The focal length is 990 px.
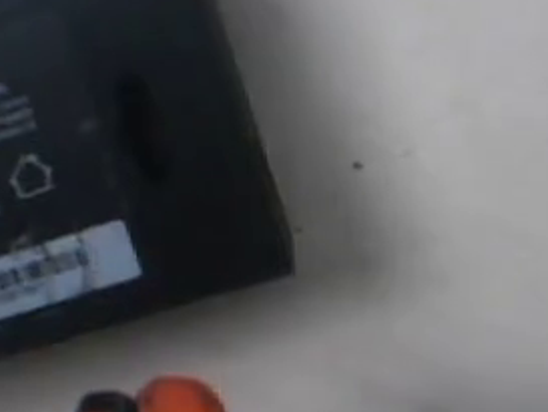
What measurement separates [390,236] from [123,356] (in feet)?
0.165

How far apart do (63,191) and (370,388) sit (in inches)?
2.47

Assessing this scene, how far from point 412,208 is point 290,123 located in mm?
24

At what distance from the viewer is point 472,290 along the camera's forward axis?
0.168 meters

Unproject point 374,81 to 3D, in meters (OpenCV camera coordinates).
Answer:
(0.016, -0.020, 0.163)

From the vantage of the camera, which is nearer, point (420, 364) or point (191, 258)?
point (191, 258)

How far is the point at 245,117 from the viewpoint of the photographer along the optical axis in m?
0.150

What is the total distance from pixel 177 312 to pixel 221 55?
0.049m

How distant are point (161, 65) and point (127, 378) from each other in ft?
0.195

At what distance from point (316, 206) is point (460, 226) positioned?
2.3 centimetres

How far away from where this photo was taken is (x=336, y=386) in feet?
0.560

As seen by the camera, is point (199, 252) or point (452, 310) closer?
point (199, 252)

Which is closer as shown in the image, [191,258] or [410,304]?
[191,258]

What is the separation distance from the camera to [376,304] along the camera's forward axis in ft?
0.553

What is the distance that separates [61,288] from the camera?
14.8 cm

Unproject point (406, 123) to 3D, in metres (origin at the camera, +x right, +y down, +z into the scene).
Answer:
(0.021, -0.013, 0.164)

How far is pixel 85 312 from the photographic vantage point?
0.488ft

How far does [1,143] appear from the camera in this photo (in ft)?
0.475

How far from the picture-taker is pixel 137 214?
0.480 ft

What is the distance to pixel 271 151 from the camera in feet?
0.542

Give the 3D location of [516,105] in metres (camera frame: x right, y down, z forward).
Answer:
(0.038, -0.016, 0.163)
